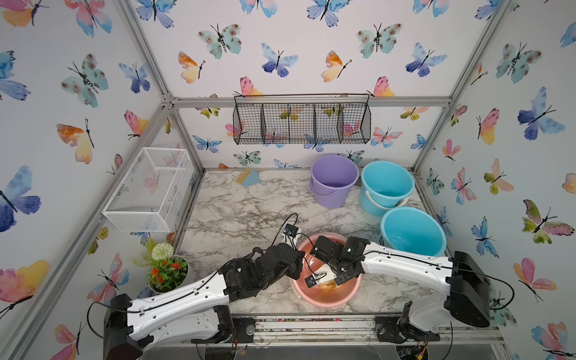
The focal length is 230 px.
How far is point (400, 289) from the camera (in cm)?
84.4
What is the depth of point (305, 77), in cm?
89.8
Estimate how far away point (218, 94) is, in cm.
95.8
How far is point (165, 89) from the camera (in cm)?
90.7
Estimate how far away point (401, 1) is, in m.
0.71
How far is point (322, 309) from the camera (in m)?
0.80
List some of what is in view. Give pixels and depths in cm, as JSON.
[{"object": "purple plastic bucket", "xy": [331, 186], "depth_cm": 92.8}, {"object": "artificial flower pot plant", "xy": [167, 268], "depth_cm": 71.8}, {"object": "aluminium base rail", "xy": [329, 329], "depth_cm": 76.8}]
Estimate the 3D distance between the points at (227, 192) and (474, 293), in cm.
100.5
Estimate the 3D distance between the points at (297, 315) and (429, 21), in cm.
110.2
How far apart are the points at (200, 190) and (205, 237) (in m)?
0.29
